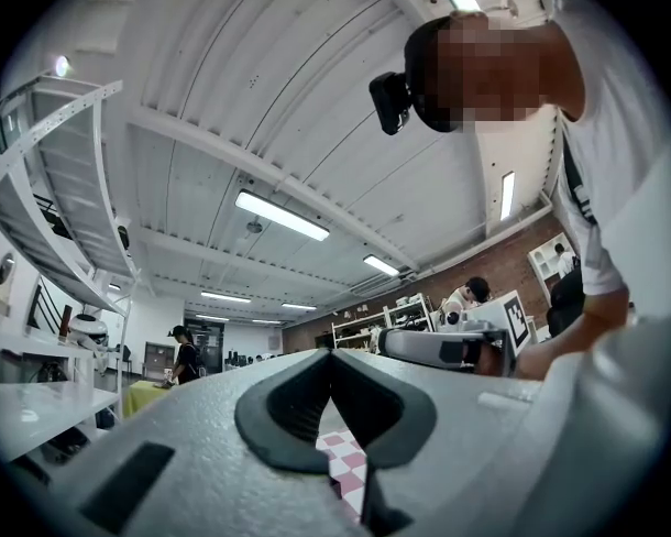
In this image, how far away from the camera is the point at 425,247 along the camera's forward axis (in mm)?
3274

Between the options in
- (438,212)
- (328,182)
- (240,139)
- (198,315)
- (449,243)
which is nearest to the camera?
(240,139)

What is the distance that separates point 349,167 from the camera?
1691mm

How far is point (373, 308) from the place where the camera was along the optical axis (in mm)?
4574

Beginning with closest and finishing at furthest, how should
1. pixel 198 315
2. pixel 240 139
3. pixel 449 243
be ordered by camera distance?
1. pixel 240 139
2. pixel 449 243
3. pixel 198 315

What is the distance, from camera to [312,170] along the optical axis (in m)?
1.661

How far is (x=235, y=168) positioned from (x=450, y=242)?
398.4cm

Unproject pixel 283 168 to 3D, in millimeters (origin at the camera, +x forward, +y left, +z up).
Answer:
(1593, 555, 1075)

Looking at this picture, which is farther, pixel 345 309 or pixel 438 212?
pixel 345 309

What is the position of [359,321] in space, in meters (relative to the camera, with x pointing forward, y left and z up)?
(4.343, -0.641, -1.439)

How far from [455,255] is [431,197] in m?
2.111

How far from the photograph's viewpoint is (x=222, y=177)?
1517 mm

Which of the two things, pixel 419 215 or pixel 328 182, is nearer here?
pixel 328 182

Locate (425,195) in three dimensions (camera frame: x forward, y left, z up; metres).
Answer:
(2.110, -1.274, 1.040)

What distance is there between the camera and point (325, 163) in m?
1.613

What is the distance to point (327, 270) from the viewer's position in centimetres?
361.6

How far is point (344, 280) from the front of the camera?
4148 millimetres

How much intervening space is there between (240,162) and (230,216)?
3.321ft

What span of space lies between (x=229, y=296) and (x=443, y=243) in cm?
496.7

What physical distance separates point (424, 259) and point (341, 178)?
289.6 centimetres

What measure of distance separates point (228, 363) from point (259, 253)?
380.3 centimetres

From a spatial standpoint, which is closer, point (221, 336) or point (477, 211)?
point (477, 211)

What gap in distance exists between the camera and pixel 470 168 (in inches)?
67.17
